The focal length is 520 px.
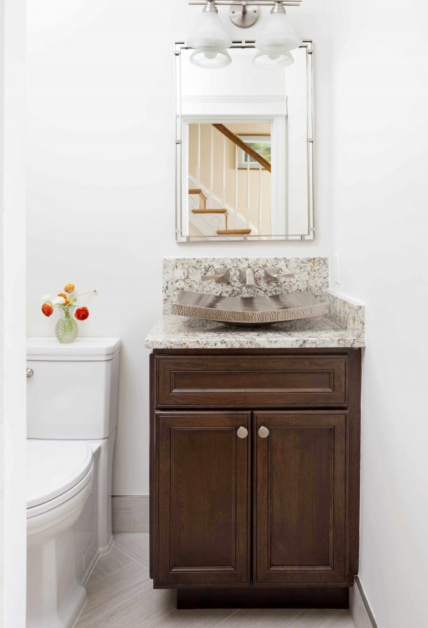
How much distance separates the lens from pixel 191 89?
2.08 m

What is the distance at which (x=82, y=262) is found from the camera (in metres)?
2.15

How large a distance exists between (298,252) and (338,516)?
1.02 metres

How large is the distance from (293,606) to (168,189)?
1570 mm

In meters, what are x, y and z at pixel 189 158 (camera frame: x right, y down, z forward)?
(-0.10, -0.62, 2.09)

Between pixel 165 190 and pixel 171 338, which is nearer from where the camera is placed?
pixel 171 338

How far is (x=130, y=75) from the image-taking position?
6.89 feet

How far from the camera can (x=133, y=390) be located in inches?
85.8

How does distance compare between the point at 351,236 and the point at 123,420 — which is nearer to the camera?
the point at 351,236

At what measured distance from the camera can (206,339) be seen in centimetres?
159

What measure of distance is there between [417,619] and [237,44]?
1999mm

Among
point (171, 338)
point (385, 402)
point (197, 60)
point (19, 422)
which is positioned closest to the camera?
point (19, 422)

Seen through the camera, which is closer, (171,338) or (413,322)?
(413,322)

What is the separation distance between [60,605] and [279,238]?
1.48m

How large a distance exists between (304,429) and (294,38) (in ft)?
4.70

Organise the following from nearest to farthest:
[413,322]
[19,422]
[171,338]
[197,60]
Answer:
[19,422]
[413,322]
[171,338]
[197,60]

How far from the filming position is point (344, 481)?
1.59 m

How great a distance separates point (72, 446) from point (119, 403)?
14.0 inches

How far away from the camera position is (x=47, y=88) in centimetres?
211

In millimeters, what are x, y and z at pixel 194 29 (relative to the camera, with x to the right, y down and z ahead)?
(-76, -1083, 1997)

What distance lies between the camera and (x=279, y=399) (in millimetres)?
1592

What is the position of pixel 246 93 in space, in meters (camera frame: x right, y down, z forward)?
(0.13, -0.87, 2.07)

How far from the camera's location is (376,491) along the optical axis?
141 centimetres
